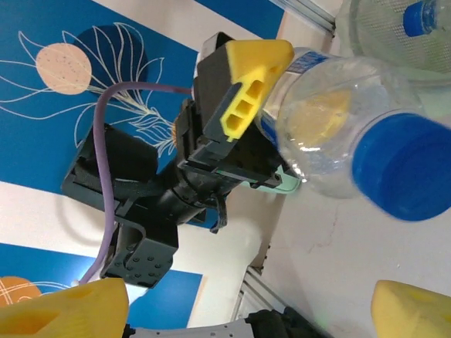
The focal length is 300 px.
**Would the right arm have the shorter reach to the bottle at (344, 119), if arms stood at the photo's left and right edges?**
yes

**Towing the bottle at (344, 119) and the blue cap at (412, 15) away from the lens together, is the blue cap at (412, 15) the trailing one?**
no

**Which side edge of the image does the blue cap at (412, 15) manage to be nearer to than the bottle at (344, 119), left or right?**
right

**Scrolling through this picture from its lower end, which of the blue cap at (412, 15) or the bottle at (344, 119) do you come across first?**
the bottle

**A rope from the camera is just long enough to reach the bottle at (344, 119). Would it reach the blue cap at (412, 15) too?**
no

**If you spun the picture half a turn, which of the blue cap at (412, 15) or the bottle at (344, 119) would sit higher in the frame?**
the bottle

